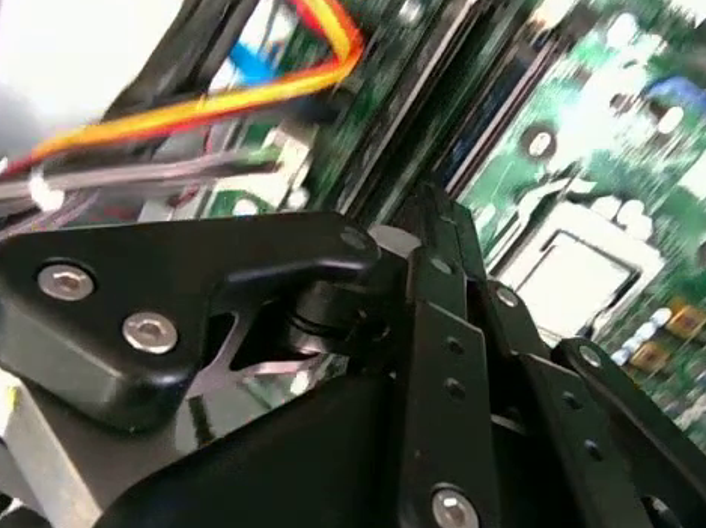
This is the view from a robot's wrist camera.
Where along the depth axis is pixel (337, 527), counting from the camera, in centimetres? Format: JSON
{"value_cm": 6.6}
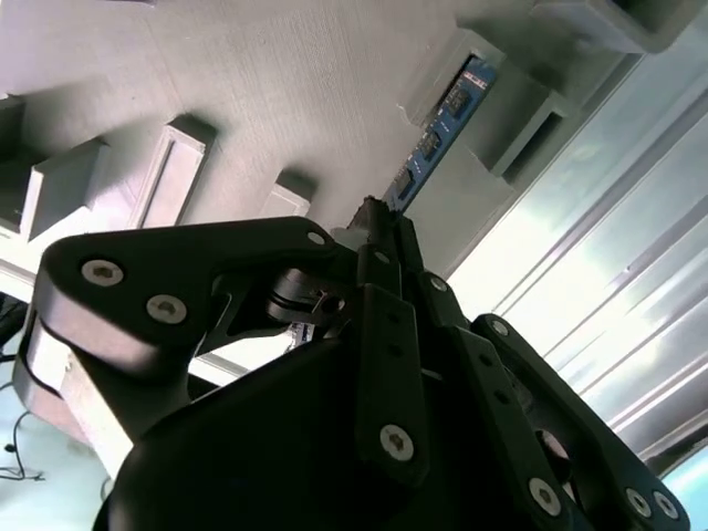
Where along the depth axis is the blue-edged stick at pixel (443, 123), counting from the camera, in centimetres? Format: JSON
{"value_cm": 15.1}
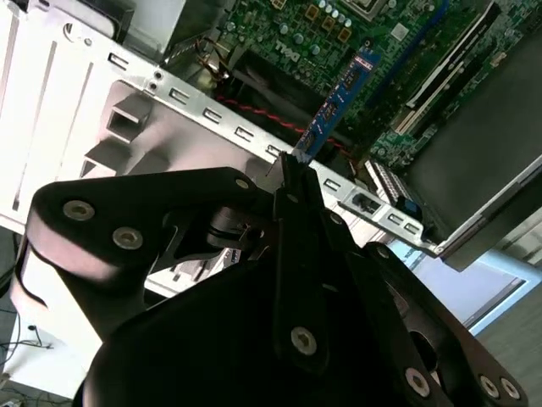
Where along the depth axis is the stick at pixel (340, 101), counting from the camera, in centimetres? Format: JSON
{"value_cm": 15.2}
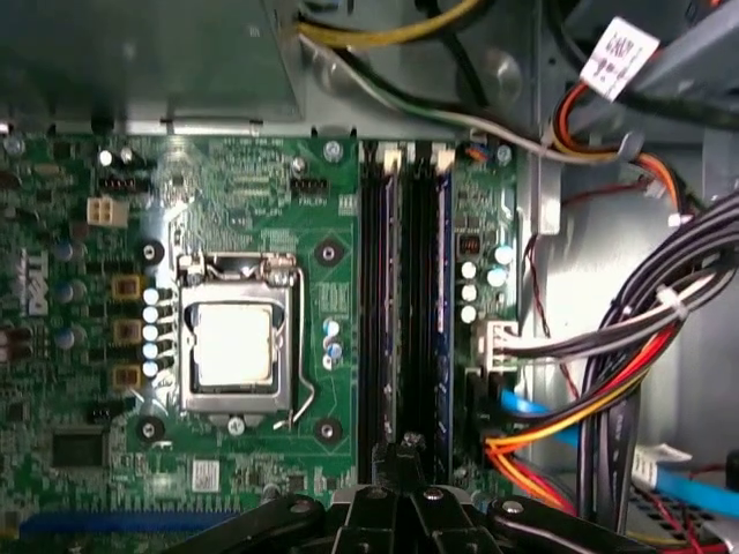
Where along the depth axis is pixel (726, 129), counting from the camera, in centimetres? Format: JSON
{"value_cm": 13.4}
